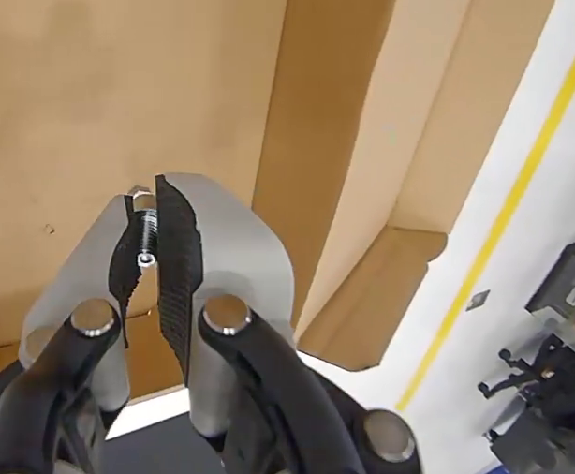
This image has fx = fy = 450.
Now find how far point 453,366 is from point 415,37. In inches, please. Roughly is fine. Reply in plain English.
Roughly 121 inches.
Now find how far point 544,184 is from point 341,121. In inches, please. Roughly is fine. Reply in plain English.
Roughly 85 inches.
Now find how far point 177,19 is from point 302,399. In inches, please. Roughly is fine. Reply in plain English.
Roughly 8 inches.
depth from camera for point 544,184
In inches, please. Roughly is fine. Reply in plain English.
I'd say 83 inches.
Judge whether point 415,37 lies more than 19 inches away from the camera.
No
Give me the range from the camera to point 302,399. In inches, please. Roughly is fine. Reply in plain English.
It's 3 inches away.
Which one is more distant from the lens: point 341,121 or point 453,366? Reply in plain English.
The farther one is point 453,366.
